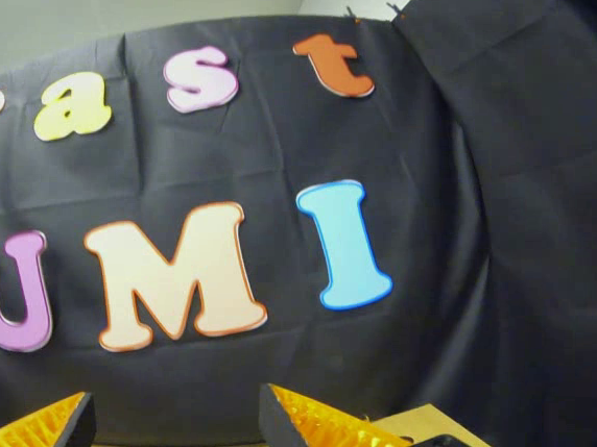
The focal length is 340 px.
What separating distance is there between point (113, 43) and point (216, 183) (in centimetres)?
68.2

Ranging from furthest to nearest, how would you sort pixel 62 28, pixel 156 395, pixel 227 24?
1. pixel 62 28
2. pixel 227 24
3. pixel 156 395

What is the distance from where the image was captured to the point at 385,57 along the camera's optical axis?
918 millimetres

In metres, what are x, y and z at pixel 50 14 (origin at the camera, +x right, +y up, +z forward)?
(-1.249, 1.501, 1.203)

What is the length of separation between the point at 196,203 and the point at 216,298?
0.23m

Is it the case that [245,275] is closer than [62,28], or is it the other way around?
[245,275]

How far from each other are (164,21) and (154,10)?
0.389 ft

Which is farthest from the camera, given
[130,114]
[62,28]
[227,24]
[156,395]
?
[62,28]

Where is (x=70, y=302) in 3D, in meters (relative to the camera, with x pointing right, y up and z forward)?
(-0.479, -0.195, 0.574)

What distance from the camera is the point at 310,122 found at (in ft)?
2.63

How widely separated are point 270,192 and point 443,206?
449mm

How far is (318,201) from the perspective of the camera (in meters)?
0.74

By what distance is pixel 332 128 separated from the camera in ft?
2.65

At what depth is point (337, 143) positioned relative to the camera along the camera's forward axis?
798 mm

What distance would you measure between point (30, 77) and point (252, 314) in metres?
1.08

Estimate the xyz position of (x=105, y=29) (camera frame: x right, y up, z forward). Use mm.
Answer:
(-1038, 1447, 1525)

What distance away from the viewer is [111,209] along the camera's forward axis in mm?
651

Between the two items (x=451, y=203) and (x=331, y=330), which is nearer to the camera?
(x=331, y=330)

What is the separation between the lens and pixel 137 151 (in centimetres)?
70.7

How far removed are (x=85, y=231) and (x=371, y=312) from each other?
66.6 centimetres

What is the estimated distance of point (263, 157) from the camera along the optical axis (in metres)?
0.76

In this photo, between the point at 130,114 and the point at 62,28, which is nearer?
the point at 130,114

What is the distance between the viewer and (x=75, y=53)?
0.79m
